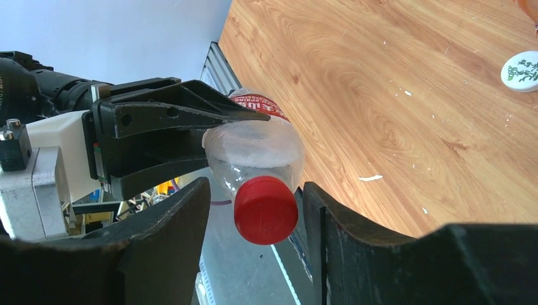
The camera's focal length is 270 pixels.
Q1. I need the width of the red cap at pixel x=266, y=213.
Options: 2.4 inches | 0.6 inches | 1.2 inches
A1. 1.2 inches

Q2. How far away from the viewer does the white cap at pixel x=520, y=69 sit?
Options: 8.2 inches | 18.0 inches
A2. 8.2 inches

Q3. Measure how far the white cap at pixel x=520, y=69 and the red cap at pixel x=266, y=213 are from each other.
Options: 9.1 inches | 17.1 inches
A3. 9.1 inches

